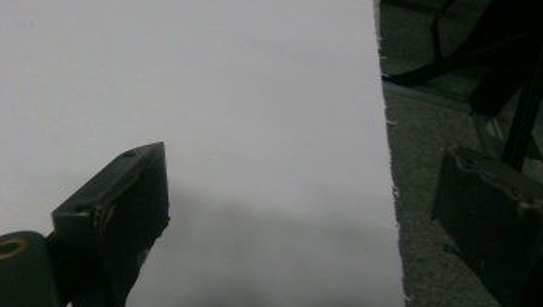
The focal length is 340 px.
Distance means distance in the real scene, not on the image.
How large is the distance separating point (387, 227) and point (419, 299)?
2.539 feet

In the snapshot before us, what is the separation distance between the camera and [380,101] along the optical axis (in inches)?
7.70

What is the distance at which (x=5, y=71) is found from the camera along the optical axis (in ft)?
0.540

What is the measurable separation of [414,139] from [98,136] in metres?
1.111

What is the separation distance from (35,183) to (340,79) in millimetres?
161

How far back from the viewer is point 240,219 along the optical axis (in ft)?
0.447

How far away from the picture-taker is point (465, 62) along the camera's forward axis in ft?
3.697

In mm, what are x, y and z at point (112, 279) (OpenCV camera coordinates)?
(-31, 25, 67)

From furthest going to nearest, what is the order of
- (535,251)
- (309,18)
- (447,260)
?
(447,260), (309,18), (535,251)

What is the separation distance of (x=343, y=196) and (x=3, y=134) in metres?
0.148

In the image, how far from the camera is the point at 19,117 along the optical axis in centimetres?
14.9

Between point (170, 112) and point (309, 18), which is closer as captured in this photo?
point (170, 112)

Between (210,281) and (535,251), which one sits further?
(210,281)

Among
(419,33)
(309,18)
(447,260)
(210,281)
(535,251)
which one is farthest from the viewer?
(419,33)

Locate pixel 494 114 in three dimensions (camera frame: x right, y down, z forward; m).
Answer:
(0.803, -0.142, 1.235)

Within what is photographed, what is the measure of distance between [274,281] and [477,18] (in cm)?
216.7

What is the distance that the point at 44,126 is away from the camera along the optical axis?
148 mm

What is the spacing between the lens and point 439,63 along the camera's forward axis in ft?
3.845

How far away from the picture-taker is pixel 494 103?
120.5cm

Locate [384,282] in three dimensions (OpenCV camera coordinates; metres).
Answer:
(0.043, 0.049, 0.130)

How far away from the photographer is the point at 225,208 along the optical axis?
0.455 ft

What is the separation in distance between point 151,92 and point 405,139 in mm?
1061

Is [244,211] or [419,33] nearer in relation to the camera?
[244,211]
